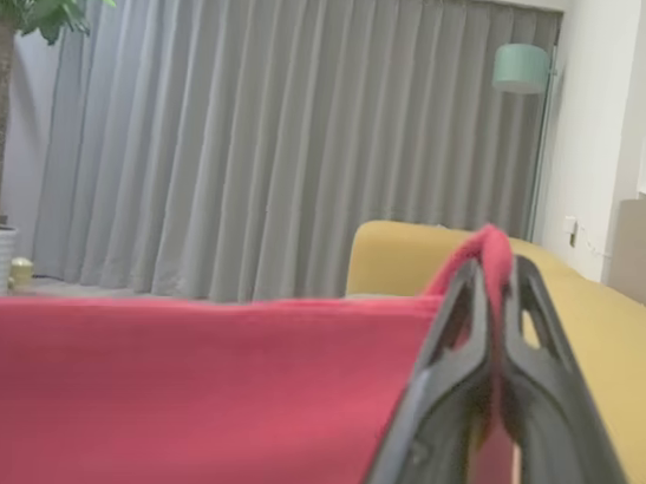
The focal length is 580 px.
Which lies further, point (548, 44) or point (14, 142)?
point (14, 142)

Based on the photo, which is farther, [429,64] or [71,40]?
[71,40]

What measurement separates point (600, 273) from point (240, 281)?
8.625 feet

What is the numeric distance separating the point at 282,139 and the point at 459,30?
127.8 centimetres

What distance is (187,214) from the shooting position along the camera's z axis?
391.3 centimetres

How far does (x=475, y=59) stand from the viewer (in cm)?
346.0

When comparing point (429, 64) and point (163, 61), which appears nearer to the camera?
point (429, 64)

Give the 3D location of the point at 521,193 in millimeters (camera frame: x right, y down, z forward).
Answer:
(1201, -304, 3437)

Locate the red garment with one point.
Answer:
(64, 442)

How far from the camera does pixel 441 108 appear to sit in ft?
11.556

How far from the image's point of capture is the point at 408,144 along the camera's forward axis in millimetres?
3582

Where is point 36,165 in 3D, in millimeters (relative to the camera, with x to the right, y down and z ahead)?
(-1631, -453, 3977)

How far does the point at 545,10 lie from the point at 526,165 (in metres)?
0.956

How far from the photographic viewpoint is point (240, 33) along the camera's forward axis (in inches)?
149.21

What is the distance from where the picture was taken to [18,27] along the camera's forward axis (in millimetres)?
3342

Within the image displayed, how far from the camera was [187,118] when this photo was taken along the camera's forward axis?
3888 millimetres

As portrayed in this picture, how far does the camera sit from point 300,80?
3.715 meters

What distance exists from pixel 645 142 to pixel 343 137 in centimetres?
237.2
